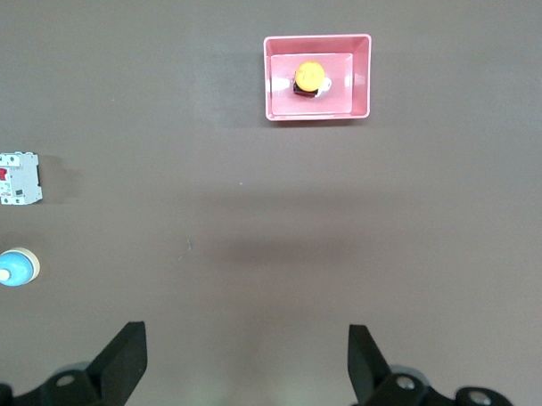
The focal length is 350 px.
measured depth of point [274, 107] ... 0.543 meters
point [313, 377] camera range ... 0.642 meters
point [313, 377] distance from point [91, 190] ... 0.520 meters
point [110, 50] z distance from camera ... 0.526 meters
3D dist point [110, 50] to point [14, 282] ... 0.410 meters
